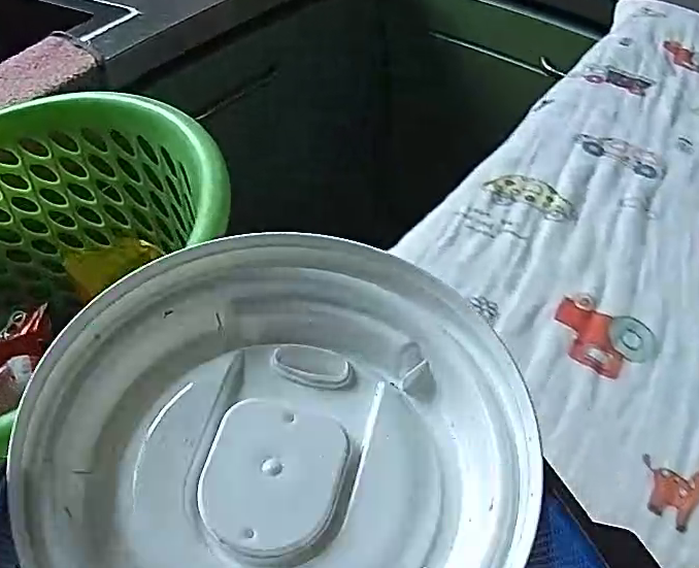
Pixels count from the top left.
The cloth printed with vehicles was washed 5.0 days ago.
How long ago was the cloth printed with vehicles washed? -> It was washed 5.0 days ago.
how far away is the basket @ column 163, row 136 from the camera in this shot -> 34.3 centimetres
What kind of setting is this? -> Indoors, near dark cabinets
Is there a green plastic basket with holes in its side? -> Yes, on the left
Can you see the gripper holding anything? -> No, no gripper is visible
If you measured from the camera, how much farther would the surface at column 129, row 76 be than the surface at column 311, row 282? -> 36.2 centimetres
